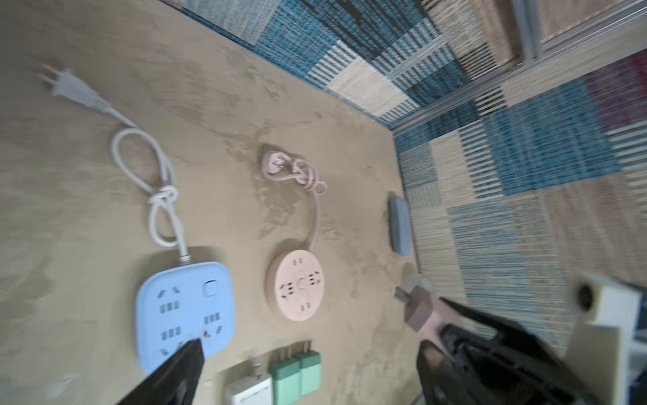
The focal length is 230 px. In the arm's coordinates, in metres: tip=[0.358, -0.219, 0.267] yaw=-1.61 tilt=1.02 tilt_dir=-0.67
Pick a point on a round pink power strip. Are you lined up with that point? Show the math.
Round pink power strip: at (295, 274)
Going straight down, the gripper lands at: (167, 292)
Offset right in the picture ~ 0.175 m
Offset up in the picture ~ 0.013 m
Picture right, in the arm's axes = (cos(yaw), sin(yaw)) = (cos(-1.61), sin(-1.61)) = (-0.039, -0.999)
Picture up, in the arm's axes = (-sin(yaw), cos(yaw)) = (0.999, -0.039)
Move = offset right * picture right + offset up * picture up = 0.175 * (-0.039, -0.999) + 0.013 * (0.999, -0.039) = (0.006, -0.175) m
Goal = tip + move = (0.358, -0.219) + (0.006, -0.175) = (0.364, -0.394) m
Length of the move = sqrt(0.006**2 + (-0.175)**2) = 0.175 m
Lined up (within 0.02 m)? 0.175 >= 0.02, so no
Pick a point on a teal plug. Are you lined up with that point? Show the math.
Teal plug: at (284, 369)
Going straight down, the gripper lands at: (167, 292)
Offset right in the picture ~ 0.157 m
Offset up in the picture ~ -0.104 m
Picture right, in the arm's axes = (cos(yaw), sin(yaw)) = (cos(-1.61), sin(-1.61)) = (-0.039, -0.999)
Picture up, in the arm's axes = (-sin(yaw), cos(yaw)) = (0.999, -0.039)
Move = offset right * picture right + offset up * picture up = 0.157 * (-0.039, -0.999) + (-0.104) * (0.999, -0.039) = (-0.110, -0.153) m
Goal = tip + move = (0.358, -0.219) + (-0.110, -0.153) = (0.248, -0.372) m
Length of the move = sqrt((-0.110)**2 + (-0.153)**2) = 0.188 m
Lined up (within 0.02 m)? 0.188 >= 0.02, so no
